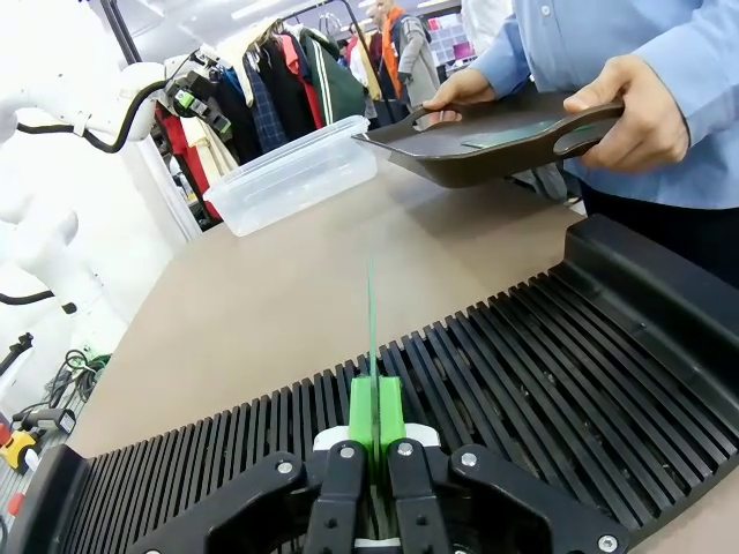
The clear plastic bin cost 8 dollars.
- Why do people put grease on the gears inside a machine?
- Grease reduces friction and wear between the gear teeth.
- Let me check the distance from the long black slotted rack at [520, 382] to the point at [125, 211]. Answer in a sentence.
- It comes to 203.0 cm.
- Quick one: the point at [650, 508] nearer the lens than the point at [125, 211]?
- Yep
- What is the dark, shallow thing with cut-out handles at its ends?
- Tray
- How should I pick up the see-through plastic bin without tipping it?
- Hold it by the rim on two opposite sides and lift it evenly.
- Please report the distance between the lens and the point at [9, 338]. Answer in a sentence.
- The point at [9, 338] sits about 101.2 cm away.
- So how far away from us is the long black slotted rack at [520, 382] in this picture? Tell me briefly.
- 20.2 cm.
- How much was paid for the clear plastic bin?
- The clear plastic bin cost 8 dollars.
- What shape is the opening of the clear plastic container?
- Rectangular
